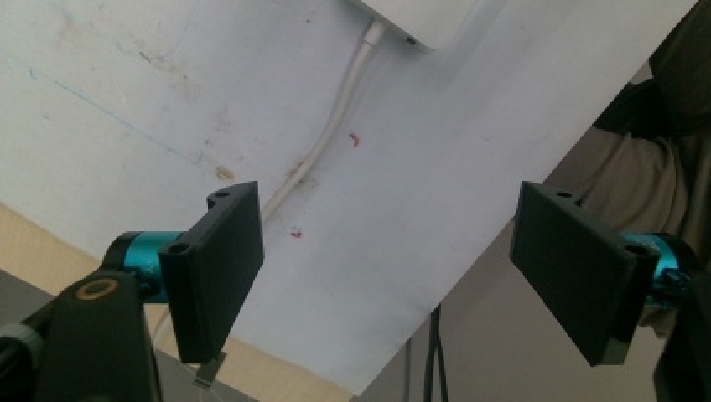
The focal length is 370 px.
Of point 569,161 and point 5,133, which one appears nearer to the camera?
point 5,133

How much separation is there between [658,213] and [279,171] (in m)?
0.40

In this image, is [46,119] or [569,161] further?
[569,161]

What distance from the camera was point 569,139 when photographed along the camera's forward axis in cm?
28.1

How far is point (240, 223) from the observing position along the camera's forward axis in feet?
0.31

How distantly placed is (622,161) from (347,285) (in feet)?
1.10

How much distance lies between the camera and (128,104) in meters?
0.29

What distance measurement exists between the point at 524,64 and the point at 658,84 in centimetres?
32.5

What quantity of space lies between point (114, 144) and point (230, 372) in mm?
244

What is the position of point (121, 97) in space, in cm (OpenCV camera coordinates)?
(-18.7, -8.3, 28.9)

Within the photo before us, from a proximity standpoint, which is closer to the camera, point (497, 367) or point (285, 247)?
point (285, 247)

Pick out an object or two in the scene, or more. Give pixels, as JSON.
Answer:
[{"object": "cord", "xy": [321, 146]}]

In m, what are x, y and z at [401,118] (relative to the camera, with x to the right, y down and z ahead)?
(0.035, -0.065, 0.282)

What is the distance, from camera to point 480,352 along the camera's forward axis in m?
1.15

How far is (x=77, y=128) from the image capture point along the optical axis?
298mm

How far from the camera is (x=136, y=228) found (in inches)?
12.73

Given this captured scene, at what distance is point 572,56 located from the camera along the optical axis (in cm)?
26.3

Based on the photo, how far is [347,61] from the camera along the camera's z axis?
10.67 inches
